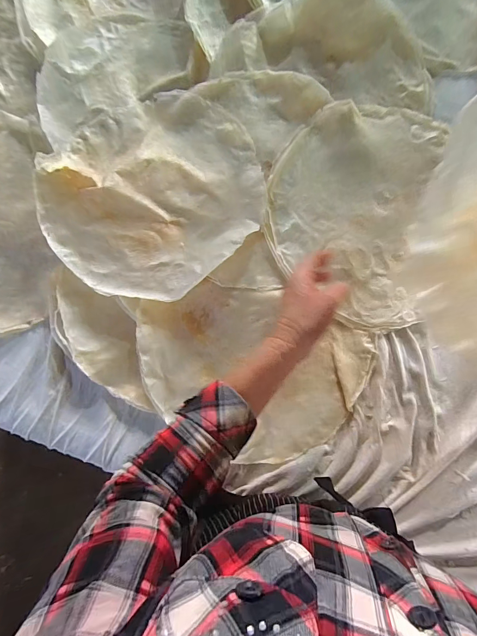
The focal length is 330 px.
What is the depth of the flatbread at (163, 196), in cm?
48.7
